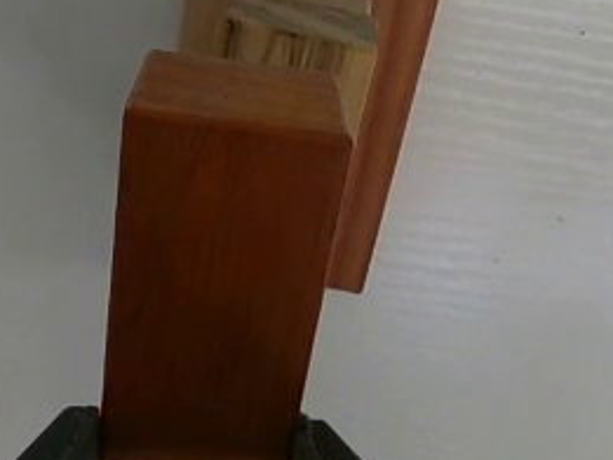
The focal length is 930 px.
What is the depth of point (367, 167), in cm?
23.9
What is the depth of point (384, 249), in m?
0.263
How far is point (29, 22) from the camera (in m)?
0.249
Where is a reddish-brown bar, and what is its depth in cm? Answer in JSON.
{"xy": [233, 146], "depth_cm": 12.0}
